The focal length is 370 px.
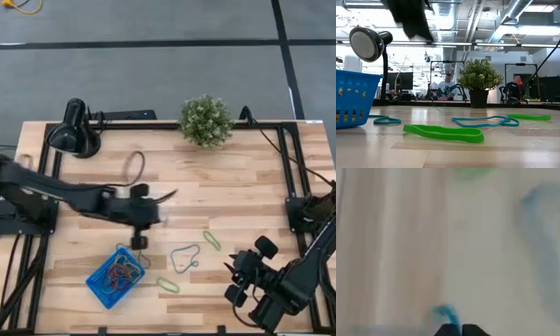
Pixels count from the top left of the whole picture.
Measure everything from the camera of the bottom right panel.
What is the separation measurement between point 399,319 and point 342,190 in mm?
109

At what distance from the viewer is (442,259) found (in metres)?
0.254

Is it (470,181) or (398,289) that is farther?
(470,181)

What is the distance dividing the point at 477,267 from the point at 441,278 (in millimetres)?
26

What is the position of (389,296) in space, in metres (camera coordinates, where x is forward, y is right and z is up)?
(0.245, -0.039, -0.029)

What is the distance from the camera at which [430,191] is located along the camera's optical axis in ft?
0.907

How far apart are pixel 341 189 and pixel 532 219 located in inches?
5.57

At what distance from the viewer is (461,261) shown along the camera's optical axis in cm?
25.4

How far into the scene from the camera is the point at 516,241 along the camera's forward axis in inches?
10.19

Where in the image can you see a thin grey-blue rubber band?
[444,313]

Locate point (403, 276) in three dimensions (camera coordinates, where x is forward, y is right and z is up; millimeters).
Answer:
(250, -30, -17)

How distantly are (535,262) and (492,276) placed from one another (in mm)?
30

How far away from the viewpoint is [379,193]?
10.90 inches

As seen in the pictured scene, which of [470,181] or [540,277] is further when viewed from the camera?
[470,181]

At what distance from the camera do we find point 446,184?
27.8cm

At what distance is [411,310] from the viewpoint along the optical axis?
9.47 inches

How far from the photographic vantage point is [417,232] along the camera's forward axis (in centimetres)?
26.3

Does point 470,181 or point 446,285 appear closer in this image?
point 446,285
